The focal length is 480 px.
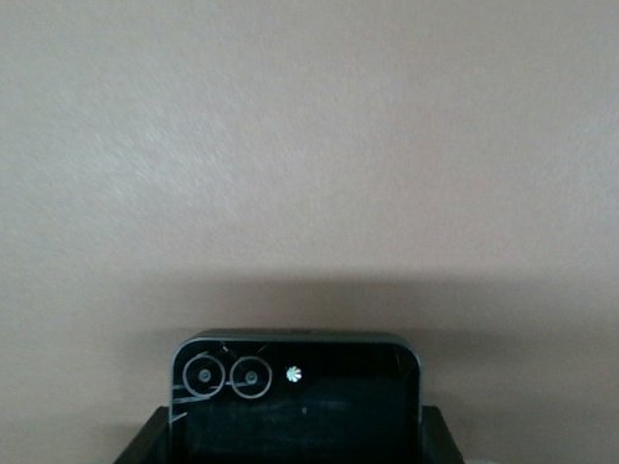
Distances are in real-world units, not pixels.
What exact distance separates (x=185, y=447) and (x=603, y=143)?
0.175 metres

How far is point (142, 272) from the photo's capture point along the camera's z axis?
16.9 centimetres

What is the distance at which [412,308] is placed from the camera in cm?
17.0

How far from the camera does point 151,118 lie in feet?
0.553

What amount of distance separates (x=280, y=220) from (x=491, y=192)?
76mm

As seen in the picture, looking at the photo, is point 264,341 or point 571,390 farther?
point 571,390

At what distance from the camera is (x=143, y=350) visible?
169 millimetres

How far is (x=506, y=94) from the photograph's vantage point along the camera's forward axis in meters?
0.169

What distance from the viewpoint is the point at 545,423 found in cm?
17.2

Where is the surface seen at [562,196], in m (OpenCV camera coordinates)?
(0.092, -0.013, 0.170)

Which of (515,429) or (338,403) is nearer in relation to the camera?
(338,403)

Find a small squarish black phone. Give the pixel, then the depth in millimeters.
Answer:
(293, 418), 142 millimeters

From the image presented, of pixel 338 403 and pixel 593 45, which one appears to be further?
pixel 593 45

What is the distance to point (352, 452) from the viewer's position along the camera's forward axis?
0.141 m

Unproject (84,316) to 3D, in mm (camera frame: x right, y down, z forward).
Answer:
(-78, 30, 169)

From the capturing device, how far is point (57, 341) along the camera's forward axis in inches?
6.63

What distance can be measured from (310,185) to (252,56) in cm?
4.9

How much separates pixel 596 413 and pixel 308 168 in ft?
0.457
